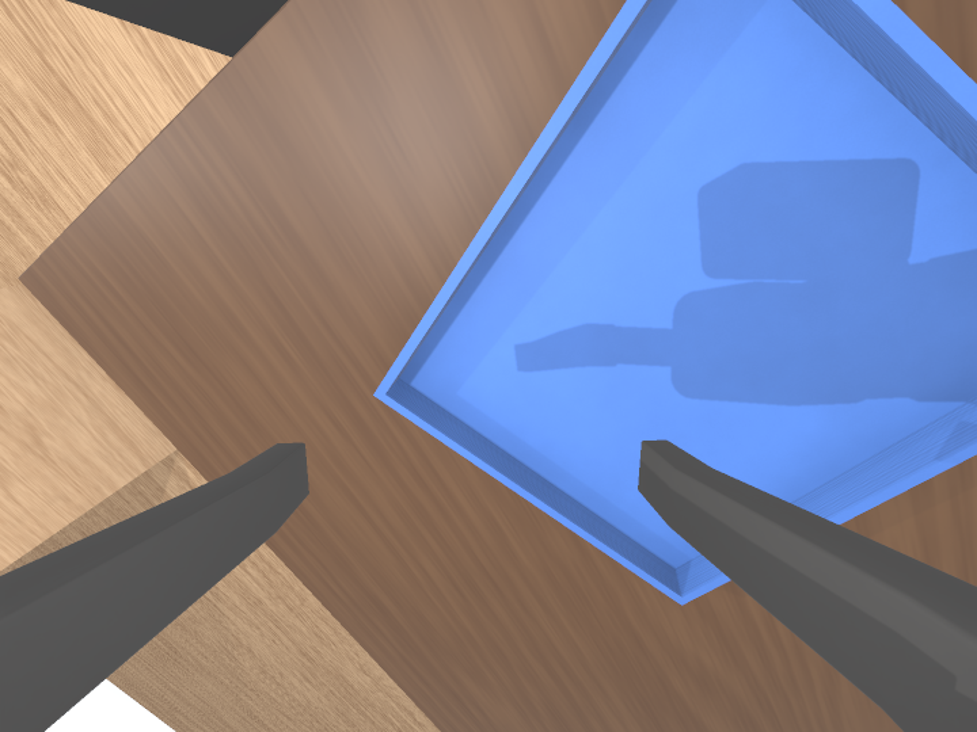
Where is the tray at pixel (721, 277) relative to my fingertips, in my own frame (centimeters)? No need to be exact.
Right 12 cm, up 6 cm and forward 9 cm.
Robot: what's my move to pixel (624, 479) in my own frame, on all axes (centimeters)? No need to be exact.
Right 10 cm, down 7 cm and forward 13 cm.
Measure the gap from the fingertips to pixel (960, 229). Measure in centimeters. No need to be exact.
23 cm.
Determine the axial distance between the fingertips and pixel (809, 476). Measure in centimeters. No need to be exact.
10 cm.
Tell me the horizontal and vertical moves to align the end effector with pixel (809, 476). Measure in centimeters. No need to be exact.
Right 20 cm and down 6 cm.
